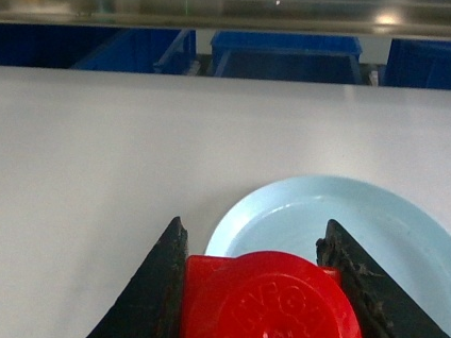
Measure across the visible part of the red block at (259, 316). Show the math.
Real span ≈ 2.9 cm
Opposite edges: (184, 316), (355, 316)
Span in pixels = 355 − 184 = 171 px
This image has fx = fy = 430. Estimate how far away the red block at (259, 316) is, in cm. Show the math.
Depth = focal length × real span / span in pixels = 430 × 2.9 / 171 = 7.3 cm
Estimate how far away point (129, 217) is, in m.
0.35
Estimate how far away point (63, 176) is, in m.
0.40
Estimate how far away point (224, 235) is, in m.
0.31
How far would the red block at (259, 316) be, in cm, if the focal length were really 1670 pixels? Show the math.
Depth = focal length × real span / span in pixels = 1670 × 2.9 / 171 = 28.3 cm
